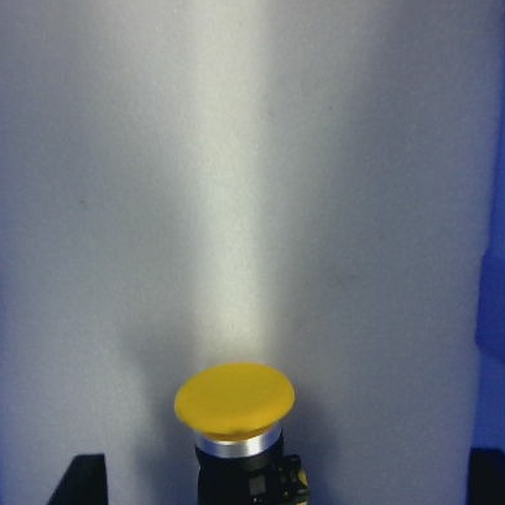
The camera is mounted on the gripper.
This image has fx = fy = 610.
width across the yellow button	3.8 cm
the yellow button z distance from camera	19.5 cm
